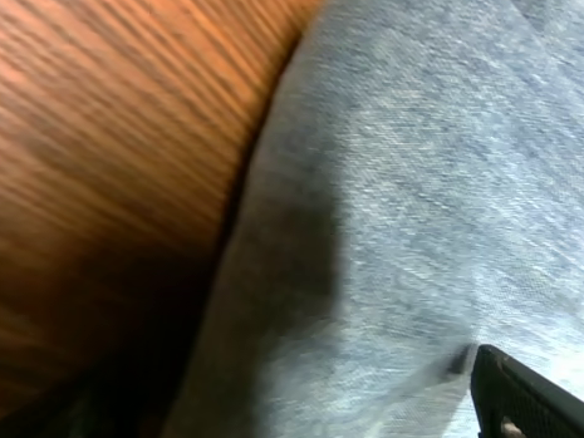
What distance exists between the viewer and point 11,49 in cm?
7.7

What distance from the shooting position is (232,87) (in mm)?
102

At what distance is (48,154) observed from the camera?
8.3 cm

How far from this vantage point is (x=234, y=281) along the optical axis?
0.259 ft

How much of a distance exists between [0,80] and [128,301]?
5.1 centimetres

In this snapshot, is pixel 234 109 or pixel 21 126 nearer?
pixel 21 126

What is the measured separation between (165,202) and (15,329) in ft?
0.129

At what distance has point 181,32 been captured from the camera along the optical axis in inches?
3.65

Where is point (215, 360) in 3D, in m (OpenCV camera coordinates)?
(-0.015, 0.028, 0.080)

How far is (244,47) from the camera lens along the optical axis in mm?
101

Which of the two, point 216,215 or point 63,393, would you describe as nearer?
point 63,393

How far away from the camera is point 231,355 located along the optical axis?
3.08 inches

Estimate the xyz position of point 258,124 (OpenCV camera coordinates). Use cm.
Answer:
(-0.9, -2.5, 10.7)

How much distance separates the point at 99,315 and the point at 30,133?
41 mm

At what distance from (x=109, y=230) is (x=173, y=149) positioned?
0.90 inches

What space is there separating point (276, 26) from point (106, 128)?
0.050 meters

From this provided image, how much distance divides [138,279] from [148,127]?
1.38 inches

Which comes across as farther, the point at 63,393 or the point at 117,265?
the point at 117,265

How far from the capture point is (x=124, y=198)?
9.2 cm

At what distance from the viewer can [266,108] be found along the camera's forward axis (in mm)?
108

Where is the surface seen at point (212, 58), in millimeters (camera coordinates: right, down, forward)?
(-19, -38, 98)
